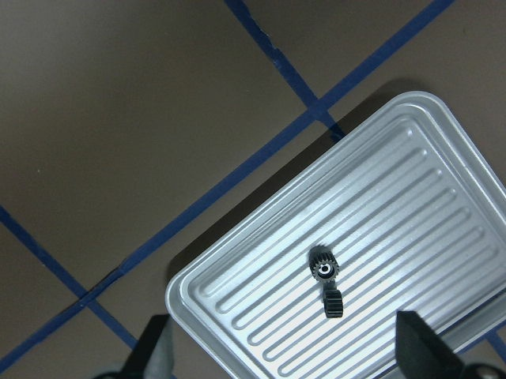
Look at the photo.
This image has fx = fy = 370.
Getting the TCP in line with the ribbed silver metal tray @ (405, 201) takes 104 mm right and 34 mm up.
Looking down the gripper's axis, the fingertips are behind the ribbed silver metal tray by 129 mm.
